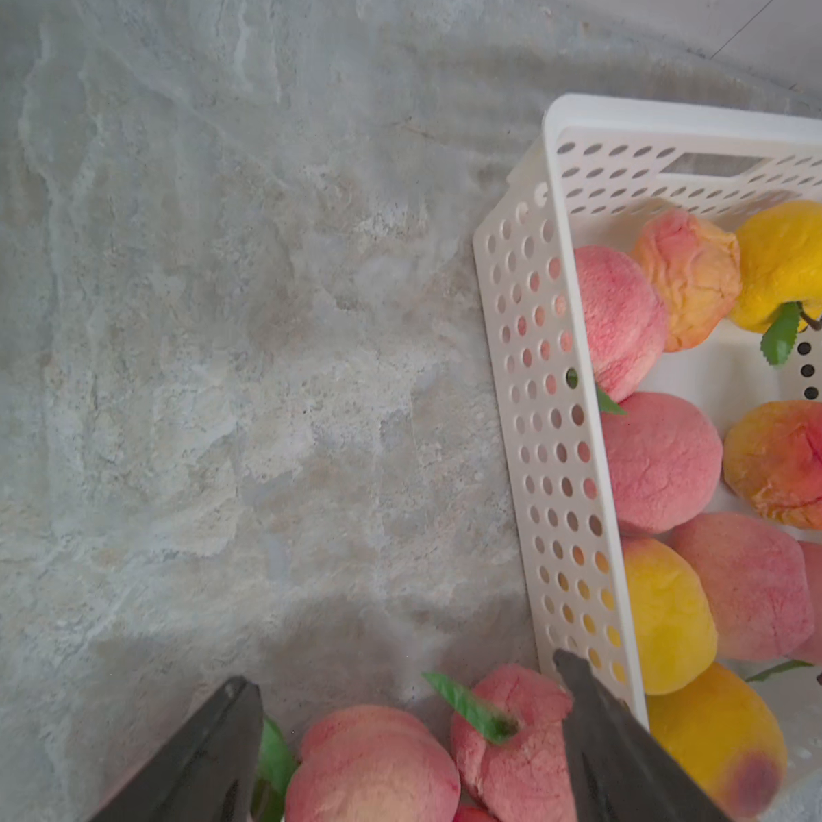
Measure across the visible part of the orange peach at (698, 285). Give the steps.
Physical size ≈ 6.5 cm
Edge pixels: (671, 210), (713, 328)
Apparent size = √((713 − 671)² + (328 − 210)²) = 125 px
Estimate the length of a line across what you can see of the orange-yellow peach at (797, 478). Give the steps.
Physical size ≈ 7.0 cm
Edge pixels: (797, 401), (797, 527)
Apparent size = 527 − 401 = 126 px
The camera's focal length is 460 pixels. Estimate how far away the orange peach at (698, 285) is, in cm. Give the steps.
Depth = focal length × physical size / apparent size = 460 × 6.5 / 125 = 23.9 cm
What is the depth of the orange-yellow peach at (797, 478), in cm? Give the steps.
Depth = focal length × physical size / apparent size = 460 × 7.0 / 126 = 25.6 cm
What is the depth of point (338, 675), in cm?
21.7
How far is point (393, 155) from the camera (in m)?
0.243
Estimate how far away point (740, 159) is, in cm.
24.4
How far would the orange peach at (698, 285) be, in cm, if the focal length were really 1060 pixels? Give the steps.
Depth = focal length × physical size / apparent size = 1060 × 6.5 / 125 = 55.1 cm
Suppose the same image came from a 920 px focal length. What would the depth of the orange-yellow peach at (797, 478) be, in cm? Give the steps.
Depth = focal length × physical size / apparent size = 920 × 7.0 / 126 = 51.1 cm
